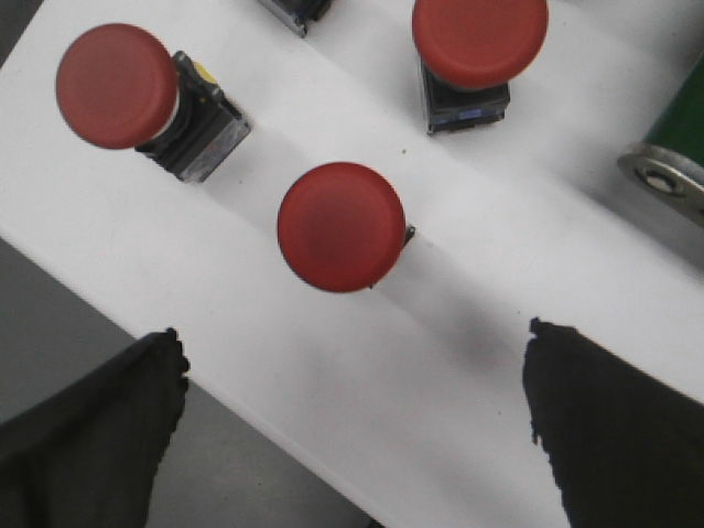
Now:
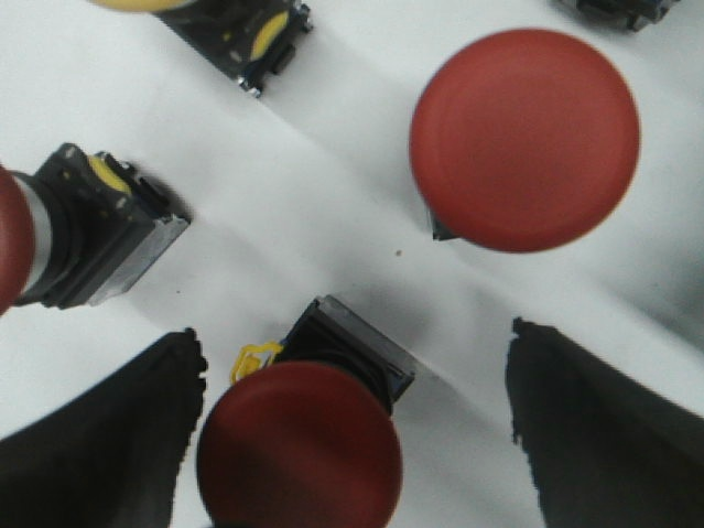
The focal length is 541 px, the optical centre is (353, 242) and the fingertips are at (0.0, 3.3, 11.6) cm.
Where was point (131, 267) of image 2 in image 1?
[210, 156]
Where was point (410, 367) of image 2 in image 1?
[411, 227]
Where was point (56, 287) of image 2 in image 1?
[171, 145]
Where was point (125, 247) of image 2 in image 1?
[215, 126]
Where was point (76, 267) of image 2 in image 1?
[185, 132]
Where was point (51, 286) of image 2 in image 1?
[170, 141]
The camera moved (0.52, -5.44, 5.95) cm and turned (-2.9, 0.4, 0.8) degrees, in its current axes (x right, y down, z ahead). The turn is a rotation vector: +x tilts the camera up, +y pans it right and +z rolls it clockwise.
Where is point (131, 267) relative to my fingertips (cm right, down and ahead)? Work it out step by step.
Same point in image 1: (210, 156)
Lens distortion: small
Corrected for the turn = (210, 156) rotated by (2.9, -0.4, -0.8) degrees = (203, 130)
Parallax in y = 130 - 267 = -137 px
Pixels from centre = 130 - 242 = -112 px
Depth = (focal length * move down - pixels from centre * move ahead) / parallax = (541 * (-5.44) - (-112) * 5.95) / (-137) = (-2943.04 - (-666.4)) / (-137) = -2276.64 / (-137) = 16.6 cm
Right of the camera = (x - centre x) * depth / focal length = (131 - 353) * 16.6 / 541 = -6.8 cm
Down from the camera = (y - centre y) * depth / focal length = (267 - 242) * 16.6 / 541 = 0.8 cm
Offset = (right, down, depth) - fingertips = (-6.8, 0.8, 16.6) - (0.0, 3.3, 11.6) = (-6.8, -2.5, 5.0) cm
Between the fingers? no
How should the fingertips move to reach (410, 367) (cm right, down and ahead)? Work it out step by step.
Same point in image 1: (411, 227)
Lens distortion: small
Corrected for the turn = (411, 227) rotated by (2.9, -0.4, -0.8) degrees = (407, 199)
Parallax in y = 199 - 367 = -168 px
Pixels from centre = 199 - 242 = -43 px
Depth = (focal length * move down - pixels from centre * move ahead) / parallax = (541 * (-5.44) - (-43) * 5.95) / (-168) = (-2943.04 - (-255.85)) / (-168) = -2687.19 / (-168) = 16.0 cm
Right of the camera = (x - centre x) * depth / focal length = (410 - 353) * 16.0 / 541 = 1.7 cm
Down from the camera = (y - centre y) * depth / focal length = (367 - 242) * 16.0 / 541 = 3.7 cm
Offset = (right, down, depth) - fingertips = (1.7, 3.7, 16.0) - (0.0, 3.3, 11.6) = (1.7, 0.4, 4.4) cm
Between the fingers? no
